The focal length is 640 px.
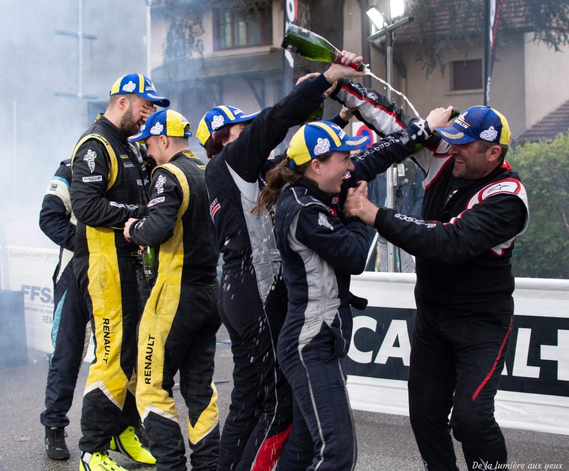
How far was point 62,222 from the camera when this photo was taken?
15.4ft

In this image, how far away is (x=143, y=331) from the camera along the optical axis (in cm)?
349

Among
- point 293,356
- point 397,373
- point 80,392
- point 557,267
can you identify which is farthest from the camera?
point 557,267

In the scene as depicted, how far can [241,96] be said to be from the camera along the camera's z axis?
16625mm

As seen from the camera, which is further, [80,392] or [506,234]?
[80,392]

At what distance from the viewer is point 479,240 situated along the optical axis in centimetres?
279

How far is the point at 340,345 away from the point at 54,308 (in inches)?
99.6

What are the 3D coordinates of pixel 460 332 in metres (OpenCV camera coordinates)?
(0.81, 0.45, 2.95)

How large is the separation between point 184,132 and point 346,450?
2010 millimetres

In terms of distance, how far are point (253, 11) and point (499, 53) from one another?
5875mm

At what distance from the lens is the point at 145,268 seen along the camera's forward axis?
3.60 m

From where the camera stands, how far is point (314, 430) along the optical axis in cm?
263

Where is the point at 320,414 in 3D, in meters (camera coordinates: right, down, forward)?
(0.15, 0.73, 2.63)

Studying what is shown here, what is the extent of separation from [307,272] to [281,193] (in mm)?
381

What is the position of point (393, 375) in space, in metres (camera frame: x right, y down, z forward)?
(0.77, 0.99, 4.54)

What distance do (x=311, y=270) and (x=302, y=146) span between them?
0.53 m

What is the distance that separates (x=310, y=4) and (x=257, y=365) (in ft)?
30.5

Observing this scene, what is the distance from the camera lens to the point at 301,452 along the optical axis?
281 cm

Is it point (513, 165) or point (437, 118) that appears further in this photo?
point (513, 165)

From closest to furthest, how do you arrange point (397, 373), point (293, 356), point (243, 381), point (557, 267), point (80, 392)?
point (293, 356)
point (243, 381)
point (397, 373)
point (80, 392)
point (557, 267)

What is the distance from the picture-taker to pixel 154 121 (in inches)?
145

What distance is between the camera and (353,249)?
2.66 m
